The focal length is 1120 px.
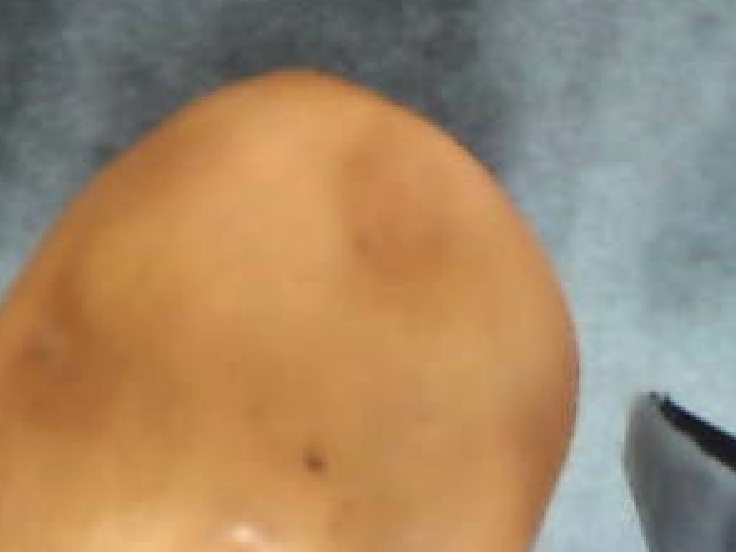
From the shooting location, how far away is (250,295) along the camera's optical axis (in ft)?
0.35

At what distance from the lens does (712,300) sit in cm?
15.7

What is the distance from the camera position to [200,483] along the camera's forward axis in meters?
0.10

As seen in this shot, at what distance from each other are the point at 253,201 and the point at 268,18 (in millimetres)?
39

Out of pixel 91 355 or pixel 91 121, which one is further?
pixel 91 121

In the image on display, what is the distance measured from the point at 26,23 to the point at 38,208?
0.03 m

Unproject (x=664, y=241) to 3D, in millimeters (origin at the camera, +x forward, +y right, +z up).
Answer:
(154, 39, 5)

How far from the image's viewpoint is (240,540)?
10.1 cm

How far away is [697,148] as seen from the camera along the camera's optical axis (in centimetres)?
14.9

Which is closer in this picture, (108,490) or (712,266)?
(108,490)

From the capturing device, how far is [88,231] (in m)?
0.12

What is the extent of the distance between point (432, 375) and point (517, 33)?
0.176 feet

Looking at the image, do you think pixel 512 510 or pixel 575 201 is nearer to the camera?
pixel 512 510

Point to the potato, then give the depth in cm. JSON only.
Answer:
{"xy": [255, 430], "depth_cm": 10.4}

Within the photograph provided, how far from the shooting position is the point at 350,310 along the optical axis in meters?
0.11

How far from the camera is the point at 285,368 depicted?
0.351ft

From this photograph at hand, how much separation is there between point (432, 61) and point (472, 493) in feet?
0.19

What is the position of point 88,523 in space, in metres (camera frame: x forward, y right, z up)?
(0.105, -0.026, -0.023)
